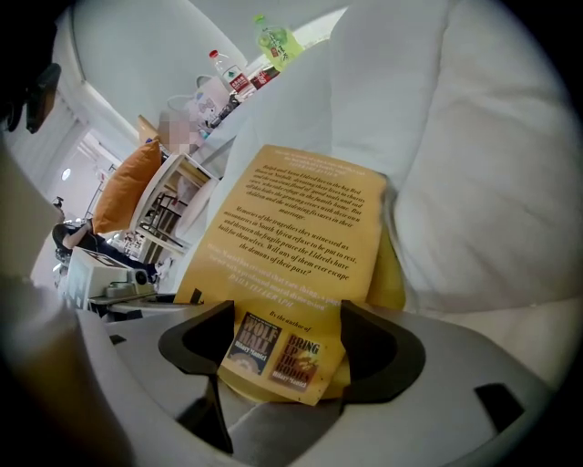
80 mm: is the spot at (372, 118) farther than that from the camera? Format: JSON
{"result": true}
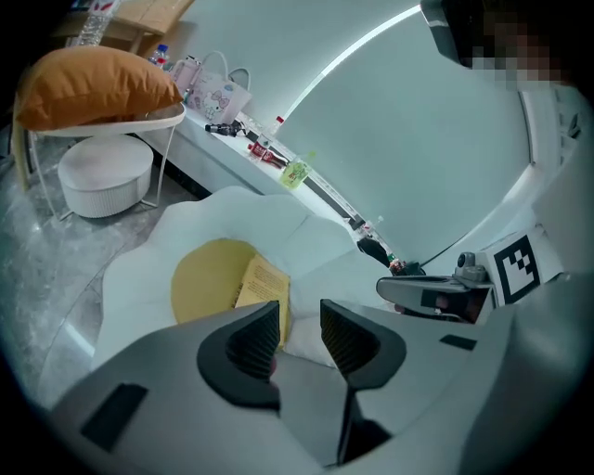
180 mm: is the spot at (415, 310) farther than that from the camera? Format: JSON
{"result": false}
